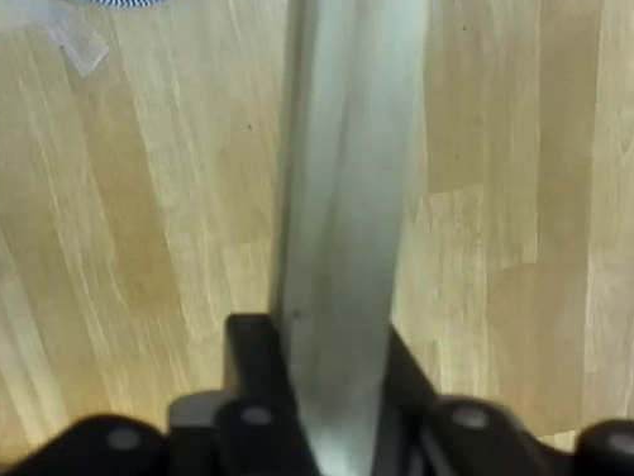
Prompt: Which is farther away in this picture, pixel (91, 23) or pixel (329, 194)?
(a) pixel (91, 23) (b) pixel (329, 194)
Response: (a) pixel (91, 23)

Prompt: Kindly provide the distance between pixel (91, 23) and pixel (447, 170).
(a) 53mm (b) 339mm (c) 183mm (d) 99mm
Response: (c) 183mm

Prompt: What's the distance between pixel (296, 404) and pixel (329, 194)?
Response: 31mm

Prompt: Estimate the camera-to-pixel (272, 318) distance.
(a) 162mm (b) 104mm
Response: (a) 162mm

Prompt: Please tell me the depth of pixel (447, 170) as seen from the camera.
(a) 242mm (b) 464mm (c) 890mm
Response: (b) 464mm

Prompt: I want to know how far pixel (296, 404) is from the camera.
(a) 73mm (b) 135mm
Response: (b) 135mm

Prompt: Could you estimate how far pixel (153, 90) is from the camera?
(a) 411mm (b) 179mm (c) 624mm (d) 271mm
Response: (a) 411mm

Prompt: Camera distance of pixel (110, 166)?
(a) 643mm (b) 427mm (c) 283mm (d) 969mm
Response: (b) 427mm

